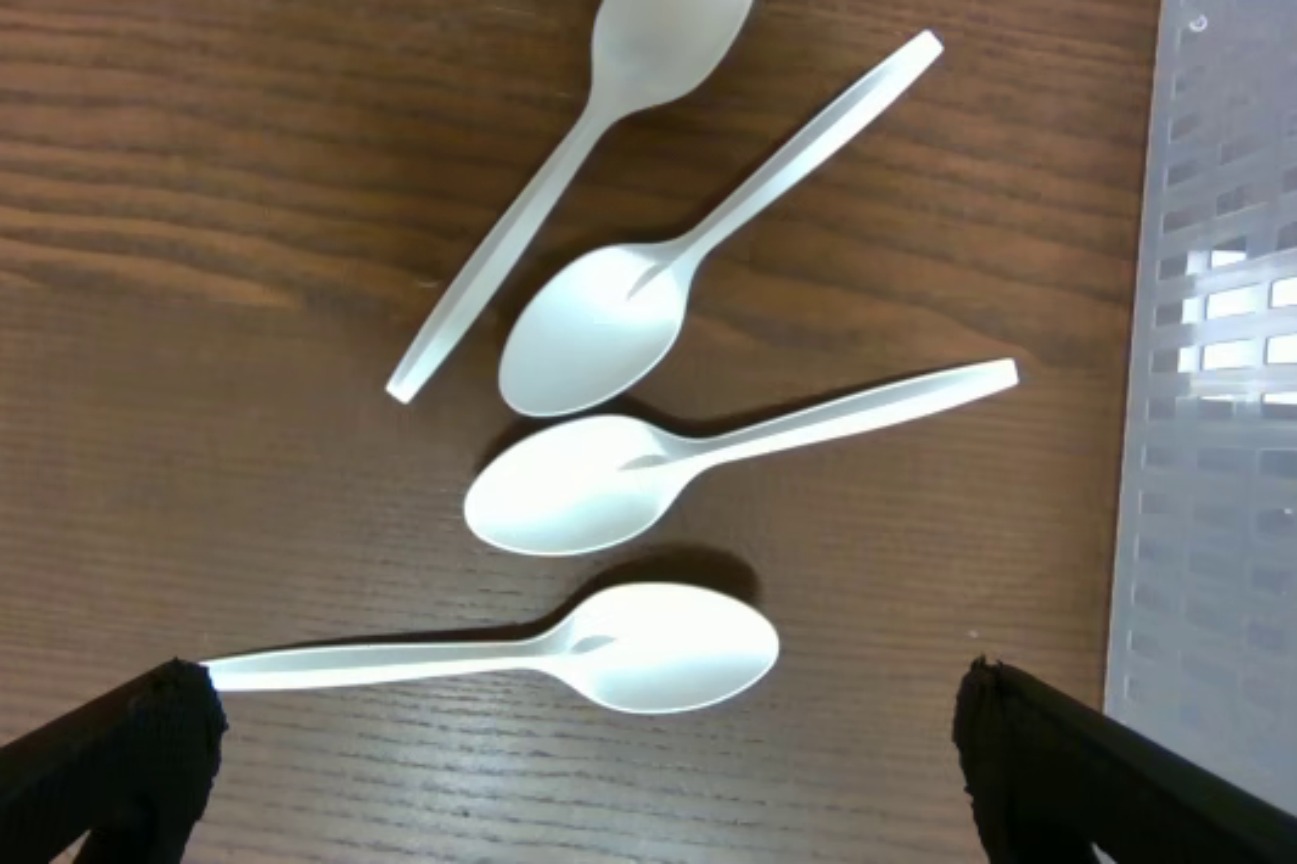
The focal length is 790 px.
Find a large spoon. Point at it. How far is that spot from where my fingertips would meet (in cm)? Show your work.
Where the fingertips would meet: at (573, 707), depth: about 9.5 cm
Large spoon: at (658, 648), depth: about 22.5 cm
Forward = object depth - fingertip depth = 22.5 - 9.5 = 13.0 cm
Right of the fingertips: about 2.3 cm
Down from the fingertips: about 2.9 cm
Total distance = sqrt(forward^2 + right^2 + down^2) = sqrt(13.0^2 + 2.3^2 + 2.9^2) = 13.5 cm
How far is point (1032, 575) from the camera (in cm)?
23.9
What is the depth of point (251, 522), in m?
0.230
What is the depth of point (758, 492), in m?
0.235
